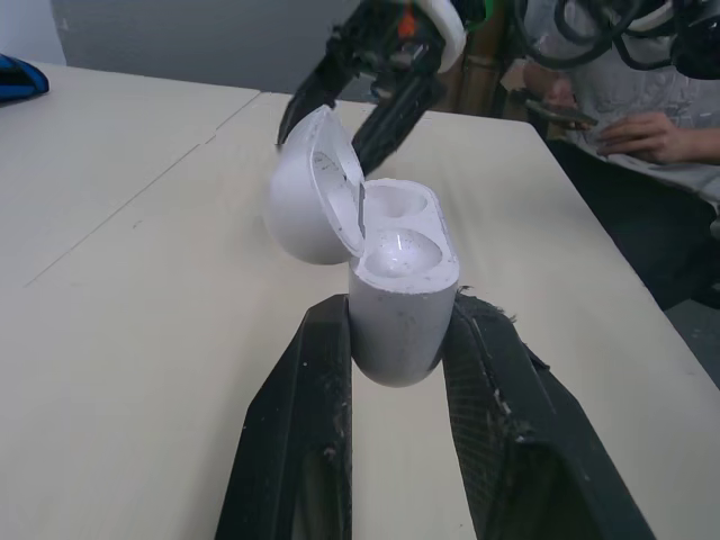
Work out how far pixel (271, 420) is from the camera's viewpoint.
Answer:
About 6.2 centimeters
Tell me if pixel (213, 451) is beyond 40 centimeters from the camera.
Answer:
No
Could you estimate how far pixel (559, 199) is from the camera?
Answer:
About 42.9 centimeters
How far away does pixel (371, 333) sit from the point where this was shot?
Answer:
About 8.1 centimeters
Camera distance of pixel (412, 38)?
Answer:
About 23.7 centimeters
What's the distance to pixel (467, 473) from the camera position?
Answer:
About 7.5 centimeters
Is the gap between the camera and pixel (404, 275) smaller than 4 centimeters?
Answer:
No
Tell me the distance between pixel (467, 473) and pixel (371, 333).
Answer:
About 2.9 centimeters
